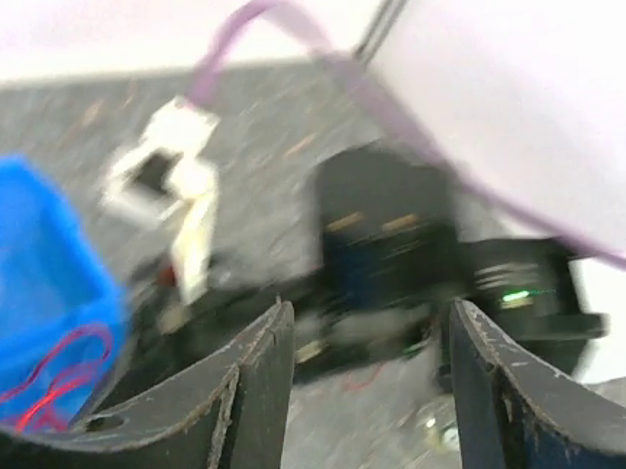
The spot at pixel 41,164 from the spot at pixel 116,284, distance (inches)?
6.1

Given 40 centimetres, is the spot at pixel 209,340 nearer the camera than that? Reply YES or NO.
YES.

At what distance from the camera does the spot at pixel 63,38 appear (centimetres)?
67.5

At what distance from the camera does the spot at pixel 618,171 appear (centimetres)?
75.8

